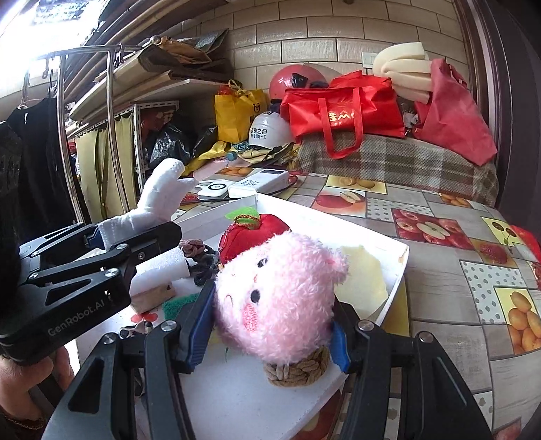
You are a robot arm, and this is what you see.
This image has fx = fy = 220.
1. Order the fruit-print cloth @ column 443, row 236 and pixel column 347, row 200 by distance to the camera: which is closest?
the fruit-print cloth @ column 443, row 236
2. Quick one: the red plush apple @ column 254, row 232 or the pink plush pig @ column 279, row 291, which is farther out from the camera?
the red plush apple
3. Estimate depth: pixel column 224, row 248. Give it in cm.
17.3 centimetres
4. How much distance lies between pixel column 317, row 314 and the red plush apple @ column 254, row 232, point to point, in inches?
4.1 inches
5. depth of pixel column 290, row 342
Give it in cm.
7.0 centimetres
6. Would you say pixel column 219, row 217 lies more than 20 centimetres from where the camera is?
yes
